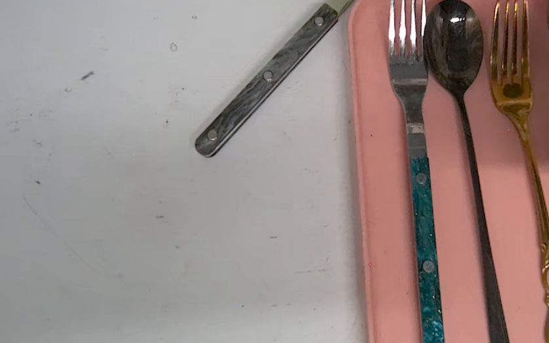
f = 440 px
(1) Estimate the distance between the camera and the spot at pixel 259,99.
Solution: ~11 in
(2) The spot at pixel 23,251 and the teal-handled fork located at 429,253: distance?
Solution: ~8 in
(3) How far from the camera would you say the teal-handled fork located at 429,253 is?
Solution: ~9 in
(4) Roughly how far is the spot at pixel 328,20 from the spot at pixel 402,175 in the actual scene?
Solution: ~4 in
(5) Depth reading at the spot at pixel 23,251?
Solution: ~11 in
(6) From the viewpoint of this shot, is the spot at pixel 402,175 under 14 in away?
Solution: yep
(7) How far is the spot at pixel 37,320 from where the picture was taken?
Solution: ~10 in
